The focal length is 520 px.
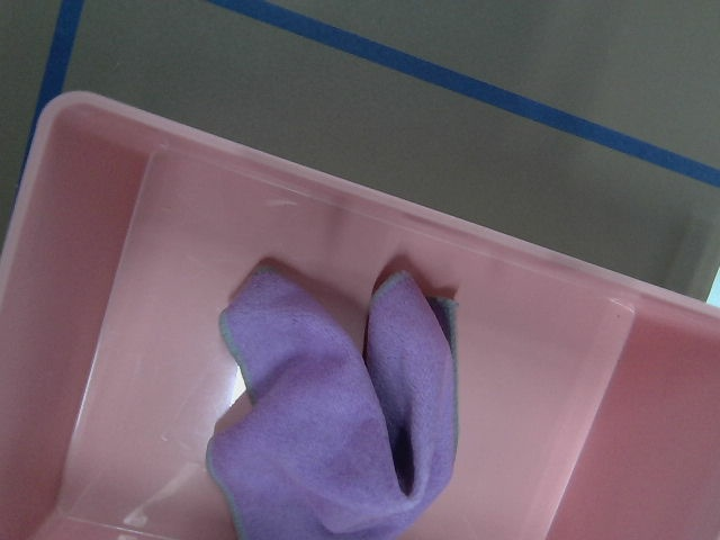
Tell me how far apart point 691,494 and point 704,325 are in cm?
8.5

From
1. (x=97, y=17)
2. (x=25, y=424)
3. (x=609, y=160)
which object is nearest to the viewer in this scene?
(x=25, y=424)

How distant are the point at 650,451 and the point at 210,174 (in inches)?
11.18

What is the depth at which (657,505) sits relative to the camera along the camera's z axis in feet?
0.903

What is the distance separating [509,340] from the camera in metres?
0.314

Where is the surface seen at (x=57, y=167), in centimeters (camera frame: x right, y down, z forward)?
(-10.9, -3.6, 18.6)

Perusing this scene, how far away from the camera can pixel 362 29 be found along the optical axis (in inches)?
10.95

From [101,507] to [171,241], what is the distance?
0.161 m

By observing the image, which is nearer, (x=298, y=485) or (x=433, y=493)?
(x=298, y=485)

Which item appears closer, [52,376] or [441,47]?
[52,376]

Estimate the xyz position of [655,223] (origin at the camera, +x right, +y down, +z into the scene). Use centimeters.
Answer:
(17.8, -2.7, 31.5)

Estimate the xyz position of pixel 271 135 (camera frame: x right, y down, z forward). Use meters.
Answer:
(-0.048, -0.072, 0.281)

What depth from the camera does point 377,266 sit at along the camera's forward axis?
0.975ft

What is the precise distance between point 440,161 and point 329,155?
63 millimetres

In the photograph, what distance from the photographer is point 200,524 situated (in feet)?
1.014

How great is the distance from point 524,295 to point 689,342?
89 millimetres

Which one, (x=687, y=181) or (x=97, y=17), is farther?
(x=687, y=181)

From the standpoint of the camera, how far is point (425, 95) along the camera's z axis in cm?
28.8

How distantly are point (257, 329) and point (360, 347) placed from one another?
0.063 metres

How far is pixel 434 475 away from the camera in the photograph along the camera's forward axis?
279mm

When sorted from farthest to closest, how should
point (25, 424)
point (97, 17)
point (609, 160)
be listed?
point (609, 160), point (97, 17), point (25, 424)

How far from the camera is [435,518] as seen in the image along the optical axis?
0.328m

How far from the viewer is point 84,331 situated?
0.262 m
